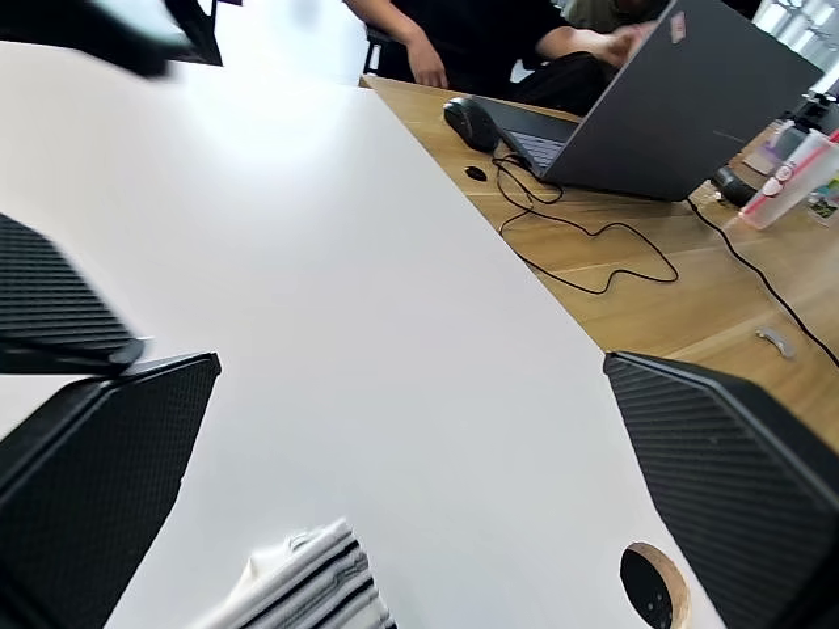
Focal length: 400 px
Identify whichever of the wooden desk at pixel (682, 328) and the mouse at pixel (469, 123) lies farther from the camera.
The mouse.
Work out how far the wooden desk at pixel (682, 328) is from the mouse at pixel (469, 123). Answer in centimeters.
Approx. 36.5 centimeters.
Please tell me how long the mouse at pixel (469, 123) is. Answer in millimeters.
Approx. 96 millimeters.
